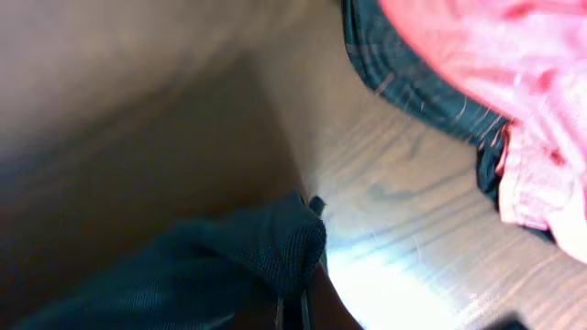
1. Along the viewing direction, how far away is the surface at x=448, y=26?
~10.6 inches.
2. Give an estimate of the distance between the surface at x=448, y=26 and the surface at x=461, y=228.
~7.9 inches.
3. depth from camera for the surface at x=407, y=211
~12.1 inches.
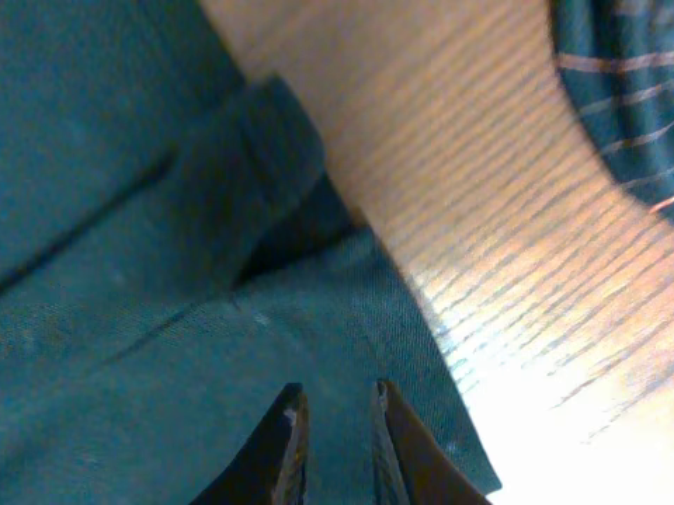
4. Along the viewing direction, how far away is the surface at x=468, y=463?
~6.0 inches.
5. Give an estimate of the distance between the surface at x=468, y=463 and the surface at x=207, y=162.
~5.2 inches.
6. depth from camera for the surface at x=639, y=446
~5.9 inches.
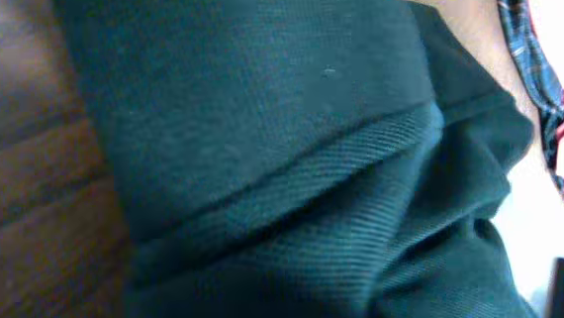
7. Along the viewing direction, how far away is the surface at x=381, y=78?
~3.1 inches.
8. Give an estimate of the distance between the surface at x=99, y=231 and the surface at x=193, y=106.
~1.6 inches.
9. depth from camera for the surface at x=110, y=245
~3.1 inches.
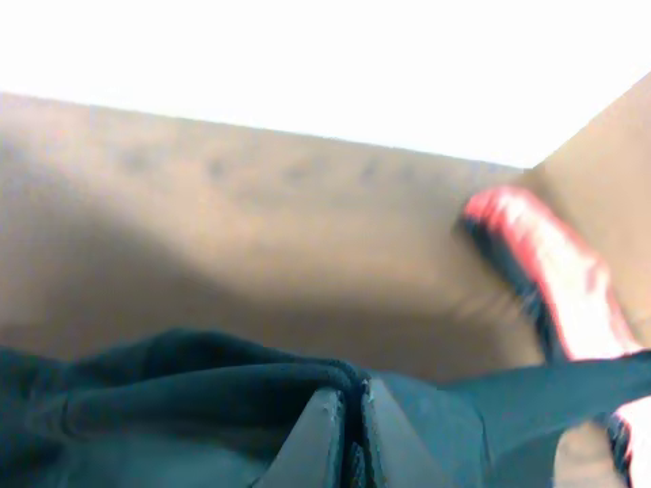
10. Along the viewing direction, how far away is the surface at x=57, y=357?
~14.0 inches.
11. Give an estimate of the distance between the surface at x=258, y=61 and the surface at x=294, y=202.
~6.9 inches.
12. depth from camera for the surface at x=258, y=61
~21.3 inches.
